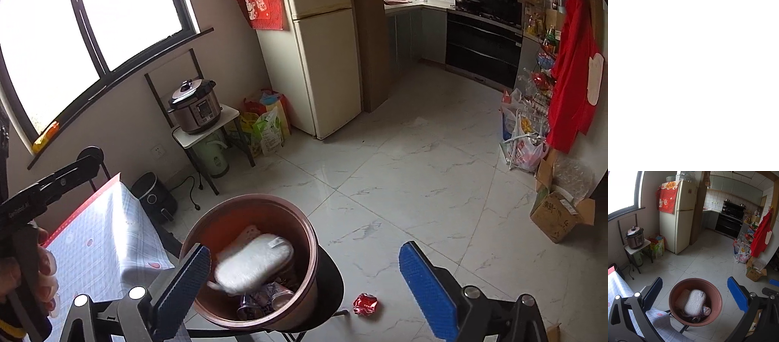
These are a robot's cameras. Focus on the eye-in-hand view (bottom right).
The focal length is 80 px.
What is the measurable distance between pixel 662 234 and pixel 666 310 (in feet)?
4.384

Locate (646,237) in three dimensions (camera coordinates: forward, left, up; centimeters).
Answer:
(140.0, 94.6, 38.0)

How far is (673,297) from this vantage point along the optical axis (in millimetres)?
350

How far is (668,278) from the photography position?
3.896 ft

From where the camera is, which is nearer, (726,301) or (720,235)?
(726,301)

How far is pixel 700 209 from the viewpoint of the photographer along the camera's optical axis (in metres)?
1.552

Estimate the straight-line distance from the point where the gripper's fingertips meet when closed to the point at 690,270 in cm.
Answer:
126.1

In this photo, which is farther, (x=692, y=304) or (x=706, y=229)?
(x=706, y=229)

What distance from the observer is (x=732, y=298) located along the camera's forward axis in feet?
3.375

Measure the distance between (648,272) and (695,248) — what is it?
1.180 m

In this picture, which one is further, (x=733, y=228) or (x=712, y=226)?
(x=712, y=226)

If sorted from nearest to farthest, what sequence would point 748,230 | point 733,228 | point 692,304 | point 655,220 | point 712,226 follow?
point 692,304, point 655,220, point 748,230, point 733,228, point 712,226

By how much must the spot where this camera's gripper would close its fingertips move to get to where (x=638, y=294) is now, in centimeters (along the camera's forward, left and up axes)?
(-6.7, 6.2, -0.8)

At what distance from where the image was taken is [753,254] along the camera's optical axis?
1.292 meters

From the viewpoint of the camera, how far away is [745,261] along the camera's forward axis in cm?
165.5

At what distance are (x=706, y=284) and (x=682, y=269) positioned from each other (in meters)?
0.989

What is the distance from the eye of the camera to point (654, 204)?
116.8cm

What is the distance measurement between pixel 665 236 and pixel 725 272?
137.1 cm

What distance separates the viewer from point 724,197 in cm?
244.6

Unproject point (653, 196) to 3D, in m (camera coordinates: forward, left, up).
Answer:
(1.043, 0.740, 1.082)

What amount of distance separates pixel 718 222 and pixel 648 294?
10.136 feet

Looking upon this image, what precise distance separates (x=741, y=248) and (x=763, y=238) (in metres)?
0.689

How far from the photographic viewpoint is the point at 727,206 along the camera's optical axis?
8.253ft

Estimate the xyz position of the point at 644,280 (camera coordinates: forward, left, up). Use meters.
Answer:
(1.062, 0.758, -0.371)

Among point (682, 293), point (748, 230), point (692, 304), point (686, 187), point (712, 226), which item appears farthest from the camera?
point (712, 226)

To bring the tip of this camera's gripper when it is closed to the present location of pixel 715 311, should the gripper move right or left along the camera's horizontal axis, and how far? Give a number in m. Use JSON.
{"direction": "right", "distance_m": 0.106}

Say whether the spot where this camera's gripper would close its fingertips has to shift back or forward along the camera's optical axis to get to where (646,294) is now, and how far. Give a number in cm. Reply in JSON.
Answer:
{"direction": "back", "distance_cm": 6.1}
